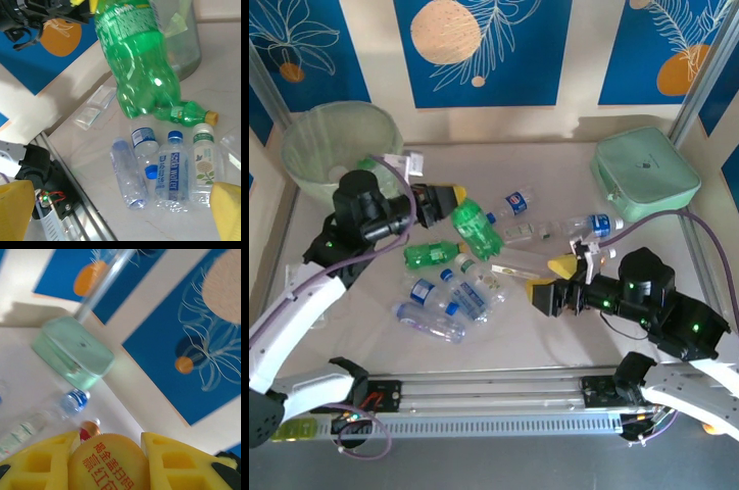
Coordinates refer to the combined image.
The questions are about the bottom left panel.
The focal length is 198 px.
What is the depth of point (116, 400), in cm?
76.7
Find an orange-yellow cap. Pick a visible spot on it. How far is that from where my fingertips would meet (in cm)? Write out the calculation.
Where the fingertips would meet: pixel (110, 442), depth: about 9.4 cm
Orange-yellow cap: pixel (109, 465), depth: about 6.4 cm
Forward = object depth - fingertip depth = 6.4 - 9.4 = -3.0 cm
Right of the fingertips: about -0.1 cm
Down from the fingertips: about -0.4 cm
Total distance = sqrt(forward^2 + right^2 + down^2) = sqrt((-3.0)^2 + (-0.1)^2 + (-0.4)^2) = 3.0 cm
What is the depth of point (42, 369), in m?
0.62
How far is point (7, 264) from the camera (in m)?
0.51
